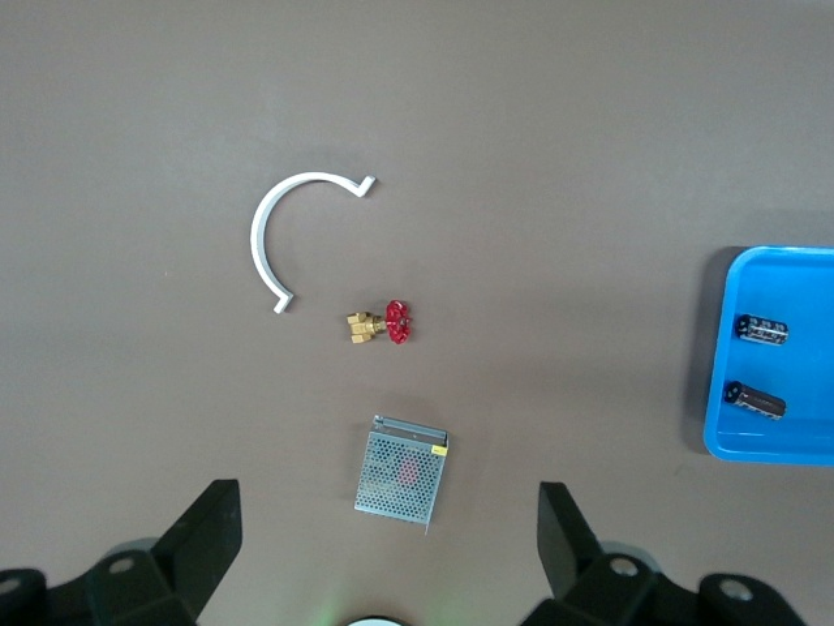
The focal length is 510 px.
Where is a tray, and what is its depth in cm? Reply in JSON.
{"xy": [782, 275], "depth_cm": 60.3}
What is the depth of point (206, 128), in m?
0.600
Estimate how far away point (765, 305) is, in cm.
61.0
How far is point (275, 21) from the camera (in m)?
0.575
